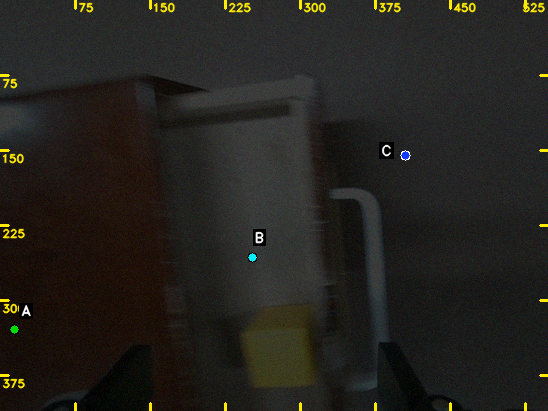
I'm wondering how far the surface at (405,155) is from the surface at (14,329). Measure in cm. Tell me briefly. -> Estimated: 39.4 cm.
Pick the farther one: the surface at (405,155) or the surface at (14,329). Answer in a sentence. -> The surface at (405,155) is the more distant one.
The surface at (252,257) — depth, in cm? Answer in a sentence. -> I'd estimate 32.8 cm.
